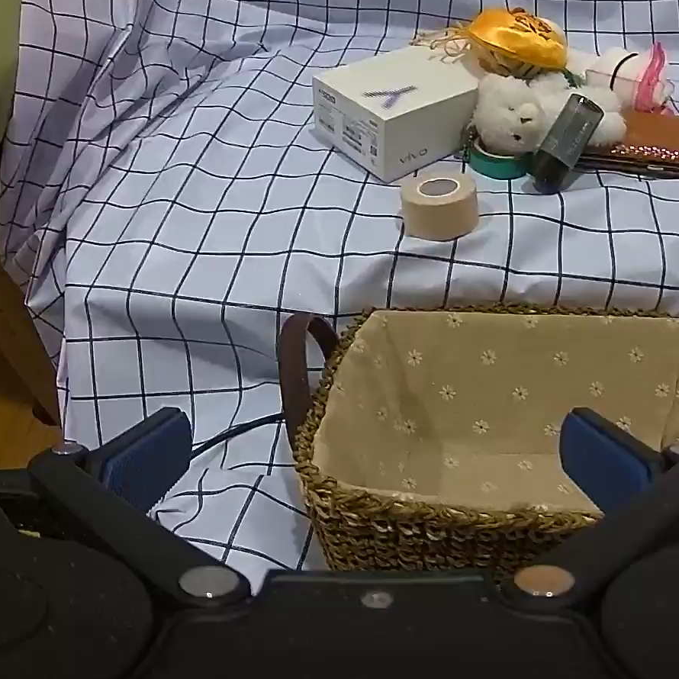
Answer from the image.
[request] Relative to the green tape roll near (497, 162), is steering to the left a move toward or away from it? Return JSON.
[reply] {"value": "away from"}
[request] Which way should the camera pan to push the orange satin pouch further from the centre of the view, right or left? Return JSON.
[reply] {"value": "left"}
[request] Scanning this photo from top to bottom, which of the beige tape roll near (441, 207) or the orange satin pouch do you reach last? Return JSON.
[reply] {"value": "the beige tape roll"}
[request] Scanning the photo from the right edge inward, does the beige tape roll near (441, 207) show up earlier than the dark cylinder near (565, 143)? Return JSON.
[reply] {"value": "no"}
